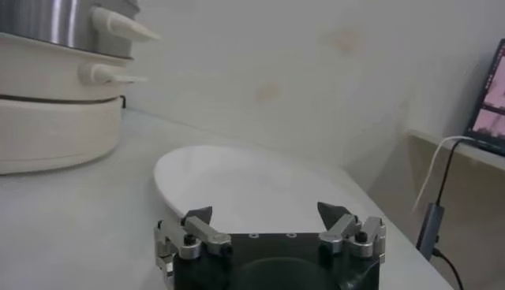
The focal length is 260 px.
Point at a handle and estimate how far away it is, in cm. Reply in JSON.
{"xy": [113, 24], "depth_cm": 28.8}
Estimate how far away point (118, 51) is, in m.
0.34
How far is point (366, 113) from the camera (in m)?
0.70
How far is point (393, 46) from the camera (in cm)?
65.8
